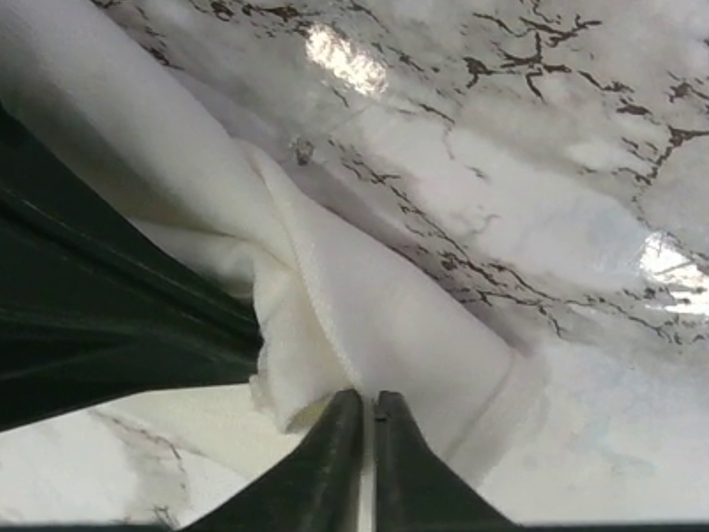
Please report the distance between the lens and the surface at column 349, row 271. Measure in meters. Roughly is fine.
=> 0.15 m
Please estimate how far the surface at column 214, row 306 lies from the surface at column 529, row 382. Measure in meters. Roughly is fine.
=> 0.08 m
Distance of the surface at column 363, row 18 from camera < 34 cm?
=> yes
